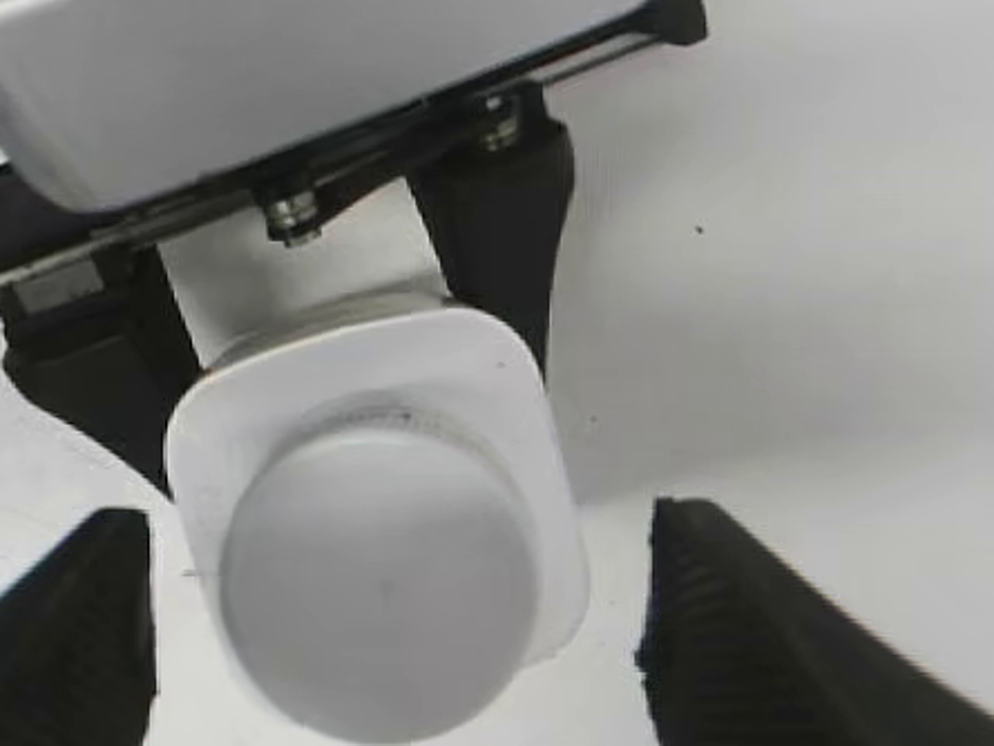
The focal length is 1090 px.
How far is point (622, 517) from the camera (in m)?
0.258
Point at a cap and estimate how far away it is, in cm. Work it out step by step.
Position in the image: (378, 599)
Opposite edges: (379, 414), (379, 742)
Span in pixels = 742 − 414 = 328 px
Physical span ≈ 4.0 cm
Distance from the camera = focal length × physical span / span in pixels = 1090 × 4.0 / 328 = 13.3 cm
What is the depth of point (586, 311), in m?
0.255
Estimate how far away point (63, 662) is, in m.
0.092
